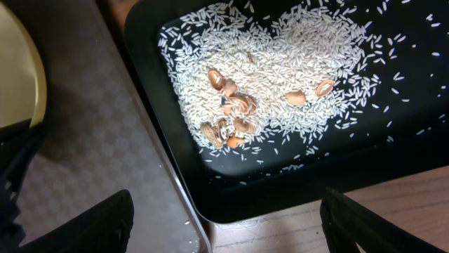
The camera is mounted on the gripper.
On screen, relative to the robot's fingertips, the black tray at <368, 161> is higher.
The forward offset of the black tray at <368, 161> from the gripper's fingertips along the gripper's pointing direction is 4 in.
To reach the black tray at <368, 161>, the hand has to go right.
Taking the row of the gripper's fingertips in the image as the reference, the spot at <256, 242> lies below it.
